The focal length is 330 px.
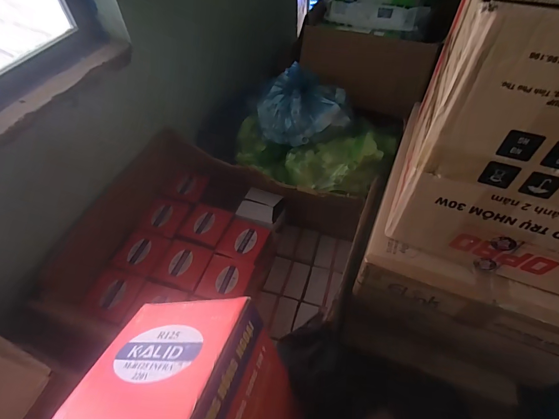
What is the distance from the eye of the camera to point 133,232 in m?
0.907

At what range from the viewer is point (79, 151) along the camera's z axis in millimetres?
728

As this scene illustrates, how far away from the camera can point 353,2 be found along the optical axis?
3.356 feet

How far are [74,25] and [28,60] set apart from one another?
0.416ft

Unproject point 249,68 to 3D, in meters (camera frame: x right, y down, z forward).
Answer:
(-0.096, -0.453, 1.059)

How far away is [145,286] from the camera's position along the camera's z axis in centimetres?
80.9

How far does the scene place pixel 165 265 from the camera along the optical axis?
0.857 metres

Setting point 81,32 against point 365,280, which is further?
point 81,32

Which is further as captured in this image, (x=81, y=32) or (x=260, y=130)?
(x=260, y=130)

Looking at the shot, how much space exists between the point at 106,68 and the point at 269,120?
0.406 meters

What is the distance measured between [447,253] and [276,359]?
365 mm

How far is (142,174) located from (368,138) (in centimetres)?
63.0

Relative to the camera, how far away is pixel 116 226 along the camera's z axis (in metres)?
0.860

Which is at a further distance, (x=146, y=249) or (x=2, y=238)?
(x=146, y=249)

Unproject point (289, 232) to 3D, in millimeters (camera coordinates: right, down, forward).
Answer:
(33, 79, 1116)

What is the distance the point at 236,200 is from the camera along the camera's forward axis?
105.6 cm

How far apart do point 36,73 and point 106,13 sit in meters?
0.201

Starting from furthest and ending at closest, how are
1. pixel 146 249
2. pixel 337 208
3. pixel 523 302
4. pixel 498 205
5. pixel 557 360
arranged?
pixel 337 208, pixel 146 249, pixel 557 360, pixel 523 302, pixel 498 205

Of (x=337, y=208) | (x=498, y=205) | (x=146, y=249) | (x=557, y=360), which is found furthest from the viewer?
(x=337, y=208)

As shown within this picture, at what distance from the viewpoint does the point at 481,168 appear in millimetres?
406

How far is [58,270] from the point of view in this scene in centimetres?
71.5

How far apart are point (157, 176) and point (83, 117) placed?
0.269 m

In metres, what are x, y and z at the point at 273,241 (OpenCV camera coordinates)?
(-0.018, 0.096, 0.984)
